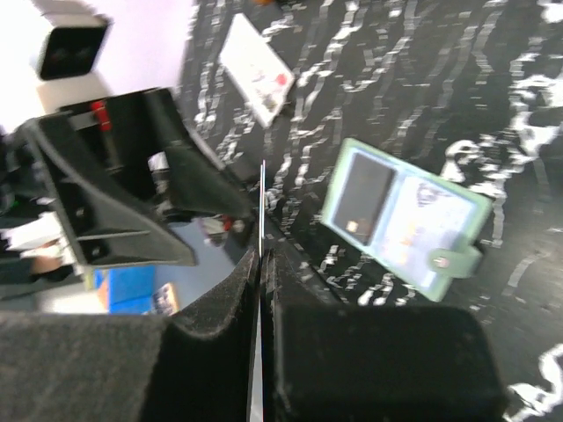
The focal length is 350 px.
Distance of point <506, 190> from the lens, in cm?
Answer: around 26.5 cm
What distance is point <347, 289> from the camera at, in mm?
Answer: around 398 mm
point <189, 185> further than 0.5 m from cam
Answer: no
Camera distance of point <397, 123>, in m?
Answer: around 0.333 m
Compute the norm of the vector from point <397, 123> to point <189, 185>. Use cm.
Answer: around 20.4 cm
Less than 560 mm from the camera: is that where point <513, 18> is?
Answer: yes
